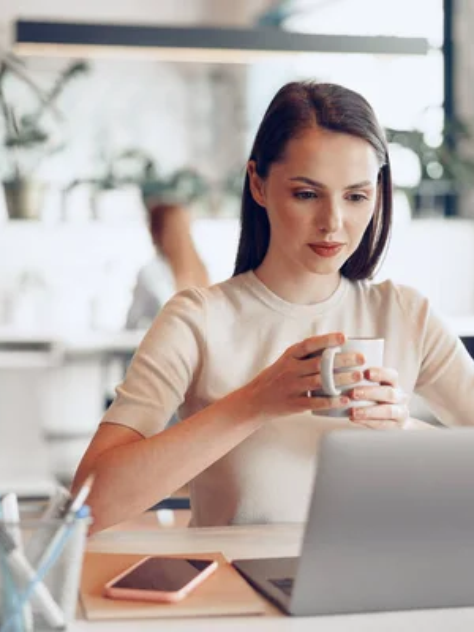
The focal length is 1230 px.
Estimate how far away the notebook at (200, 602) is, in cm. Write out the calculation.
Edge pixels: (79, 610), (277, 611)
True size across the view ~ 18.3 cm
Size in pixels = sqrt((277 - 79)**2 + (611 - 610)**2) = 198 px
Distance = focal length * true size / size in pixels = 1230 * 18.3 / 198 = 113.7 cm
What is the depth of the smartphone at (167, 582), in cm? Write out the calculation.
Edge pixels: (104, 592), (217, 562)
True size across the view ~ 11.2 cm
Size in pixels = sqrt((217 - 104)**2 + (592 - 562)**2) = 117 px
Distance = focal length * true size / size in pixels = 1230 * 11.2 / 117 = 117.7 cm
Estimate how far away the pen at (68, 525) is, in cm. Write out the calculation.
Edge pixels: (91, 476), (44, 574)
True size across the view ~ 9.1 cm
Size in pixels = sqrt((91 - 44)**2 + (574 - 476)**2) = 109 px
Distance = focal length * true size / size in pixels = 1230 * 9.1 / 109 = 102.7 cm
